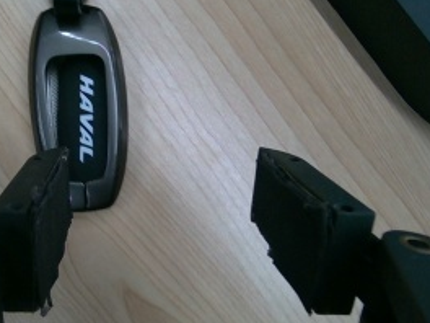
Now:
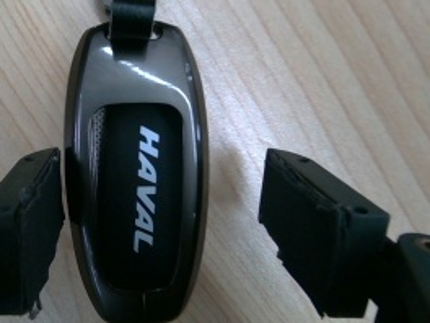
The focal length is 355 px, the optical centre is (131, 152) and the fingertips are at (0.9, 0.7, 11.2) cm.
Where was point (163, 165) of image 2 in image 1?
[97, 100]
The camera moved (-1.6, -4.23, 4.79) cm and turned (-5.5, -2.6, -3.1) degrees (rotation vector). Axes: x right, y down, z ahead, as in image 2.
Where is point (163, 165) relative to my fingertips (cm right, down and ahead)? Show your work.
In image 1: (97, 100)
Lens distortion: small
Without the rotation = (97, 100) rotated by (5.5, 2.6, 3.1) degrees = (117, 63)
Disparity in y = 63 - 165 = -102 px
Pixels from centre = 63 - 152 = -89 px
Depth = (focal length × move down - pixels from centre × move ahead) / disparity = (355 × (-4.23) - (-89) × 4.79) / (-102) = (-1501.65 - (-426.31)) / (-102) = -1075.34 / (-102) = 10.5 cm
Right of the camera = (x - centre x) × depth / focal length = (163 - 131) × 10.5 / 355 = 0.9 cm
Down from the camera = (y - centre y) × depth / focal length = (165 - 152) × 10.5 / 355 = 0.4 cm
From the fingertips = (right, down, depth) - fingertips = (0.9, 0.4, 10.5) - (0.9, 0.7, 11.2) = (0.0, -0.3, -0.7) cm
Would the fingertips close on that exact spot? yes
